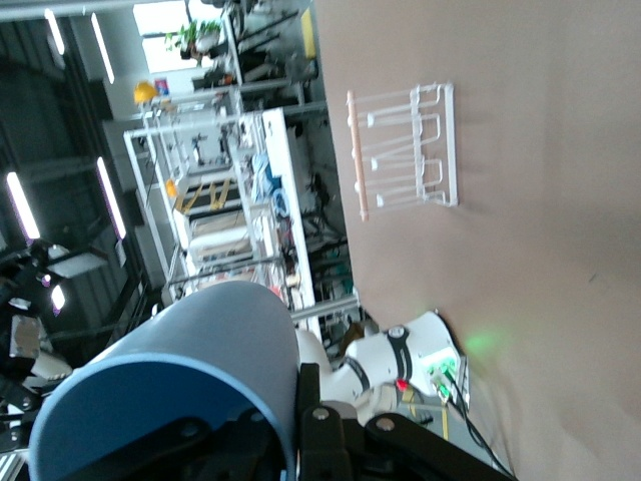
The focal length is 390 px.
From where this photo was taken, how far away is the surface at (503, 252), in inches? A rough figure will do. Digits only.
26
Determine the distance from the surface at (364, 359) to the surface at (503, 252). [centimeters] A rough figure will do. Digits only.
38
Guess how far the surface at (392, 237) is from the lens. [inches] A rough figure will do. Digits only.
44
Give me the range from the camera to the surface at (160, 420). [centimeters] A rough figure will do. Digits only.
16
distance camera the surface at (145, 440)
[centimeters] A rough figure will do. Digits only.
10
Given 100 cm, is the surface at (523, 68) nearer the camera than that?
Yes
